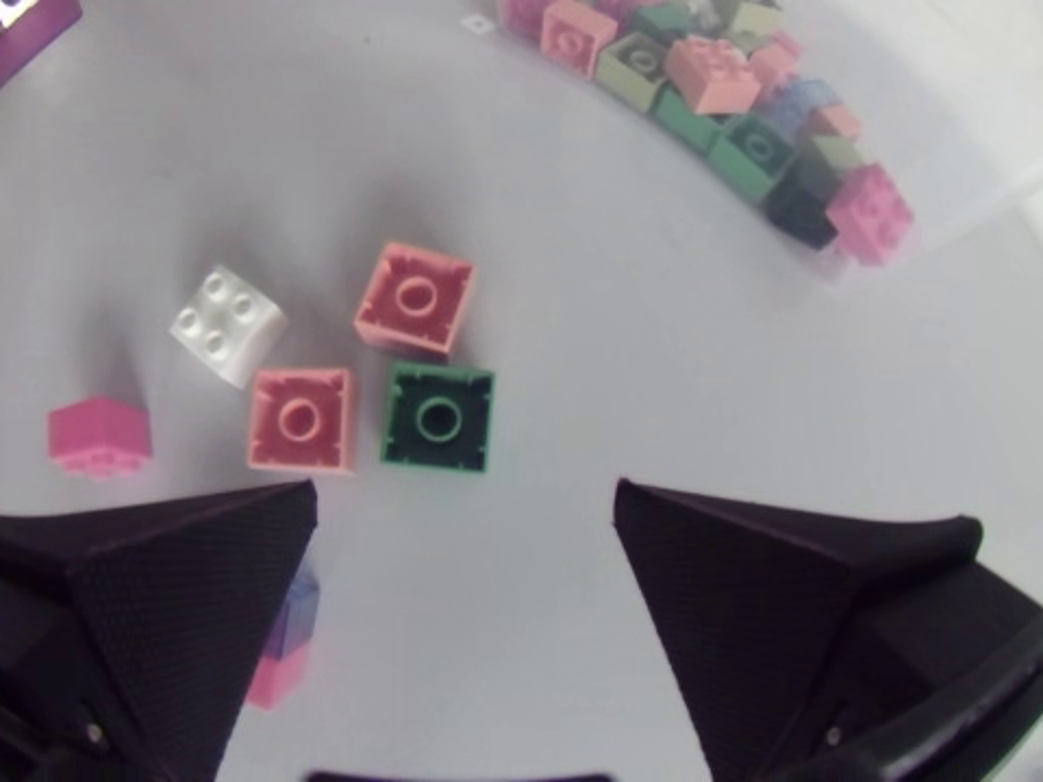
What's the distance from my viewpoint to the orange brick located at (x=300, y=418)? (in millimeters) 149
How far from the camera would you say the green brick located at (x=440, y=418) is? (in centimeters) 14.9
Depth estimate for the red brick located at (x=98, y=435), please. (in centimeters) 13.1
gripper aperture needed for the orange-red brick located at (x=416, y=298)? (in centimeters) 3.2
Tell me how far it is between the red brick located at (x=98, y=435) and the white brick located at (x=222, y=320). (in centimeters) 6.1
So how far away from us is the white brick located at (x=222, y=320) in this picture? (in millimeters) 156
